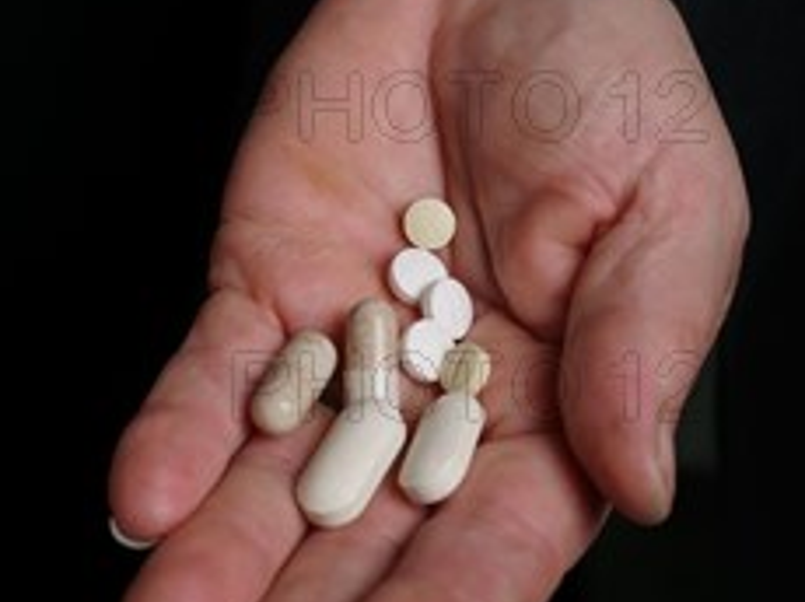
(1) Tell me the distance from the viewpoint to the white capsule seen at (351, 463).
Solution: Approximately 55 cm.
